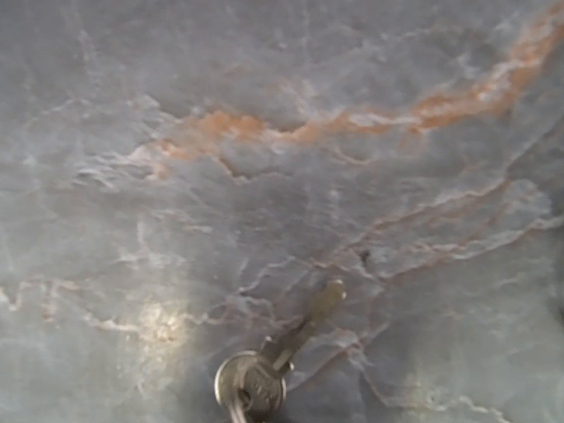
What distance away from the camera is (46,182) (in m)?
0.087

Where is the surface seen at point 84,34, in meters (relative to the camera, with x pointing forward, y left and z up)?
(0.082, 0.041, 0.035)

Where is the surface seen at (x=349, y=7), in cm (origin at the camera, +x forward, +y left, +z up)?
(8.0, -1.3, 3.8)

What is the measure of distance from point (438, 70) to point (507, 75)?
0.013 metres

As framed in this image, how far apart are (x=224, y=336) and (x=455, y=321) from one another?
0.174 feet

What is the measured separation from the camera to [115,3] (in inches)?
3.18

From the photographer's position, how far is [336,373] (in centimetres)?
9.2

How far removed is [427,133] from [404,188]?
11 millimetres

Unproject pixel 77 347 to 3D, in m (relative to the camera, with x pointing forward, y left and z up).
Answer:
(0.093, 0.050, -0.031)

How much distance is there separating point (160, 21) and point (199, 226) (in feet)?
0.134

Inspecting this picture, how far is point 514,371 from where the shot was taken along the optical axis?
9.1cm

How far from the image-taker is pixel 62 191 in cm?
8.7

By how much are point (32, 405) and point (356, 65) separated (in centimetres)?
10.9

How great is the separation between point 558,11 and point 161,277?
9.6 centimetres

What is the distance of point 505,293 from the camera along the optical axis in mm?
88

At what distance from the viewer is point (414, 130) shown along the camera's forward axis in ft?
0.273

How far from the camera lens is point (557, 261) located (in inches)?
3.41

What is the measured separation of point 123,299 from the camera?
9.1cm
